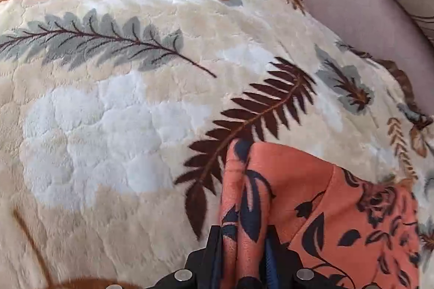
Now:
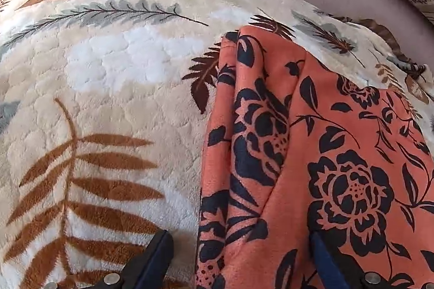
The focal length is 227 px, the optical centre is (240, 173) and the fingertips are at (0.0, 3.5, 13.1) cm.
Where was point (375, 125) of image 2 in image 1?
[379, 248]
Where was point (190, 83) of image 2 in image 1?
[185, 190]
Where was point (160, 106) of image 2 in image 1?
[146, 232]
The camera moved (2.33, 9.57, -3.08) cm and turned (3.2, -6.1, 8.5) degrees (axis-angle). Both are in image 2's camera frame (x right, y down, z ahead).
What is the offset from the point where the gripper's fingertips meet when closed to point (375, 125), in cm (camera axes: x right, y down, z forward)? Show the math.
In image 1: (379, 248)
Lens distortion: too large to triangulate
Depth by eye ~ 17.1 cm
Right of the camera ~ 11.8 cm
Down from the camera ~ -4.2 cm
From the fingertips = (right, down, depth) - fingertips = (11.8, -4.2, 17.1) - (0.0, 3.5, 13.1) = (11.8, -7.7, 4.0) cm
Between the fingers? no
